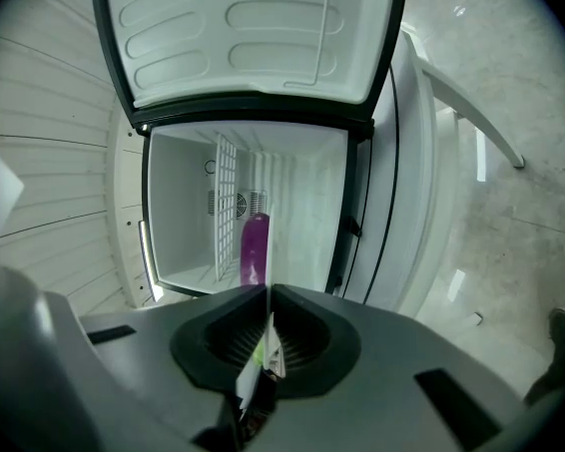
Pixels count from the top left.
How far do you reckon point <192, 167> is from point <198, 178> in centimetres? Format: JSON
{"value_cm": 4.8}
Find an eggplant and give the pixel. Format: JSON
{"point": [254, 245]}
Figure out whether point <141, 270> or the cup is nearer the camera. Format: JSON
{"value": null}
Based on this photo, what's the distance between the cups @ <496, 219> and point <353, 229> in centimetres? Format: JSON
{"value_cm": null}
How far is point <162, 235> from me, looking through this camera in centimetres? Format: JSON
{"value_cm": 31.9}
